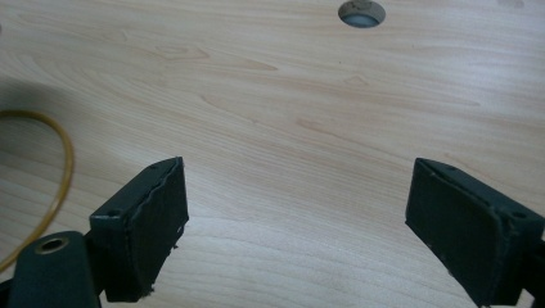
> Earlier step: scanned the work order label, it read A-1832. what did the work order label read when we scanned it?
A-1832
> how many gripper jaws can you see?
There are two gripper jaws in view.
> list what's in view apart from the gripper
tabletop, yellow-brown cable, round grommet hole
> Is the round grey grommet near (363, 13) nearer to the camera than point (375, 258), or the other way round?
point (375, 258)
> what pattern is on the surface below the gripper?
light wood grain
